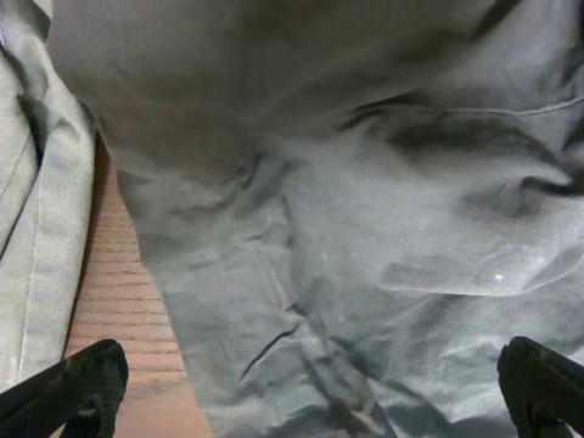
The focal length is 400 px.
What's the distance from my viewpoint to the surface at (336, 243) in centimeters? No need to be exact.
19
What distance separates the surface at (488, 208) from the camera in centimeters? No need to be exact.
18
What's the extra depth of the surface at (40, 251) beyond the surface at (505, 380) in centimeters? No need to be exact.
8
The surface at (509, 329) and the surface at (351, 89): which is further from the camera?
surface at (509, 329)
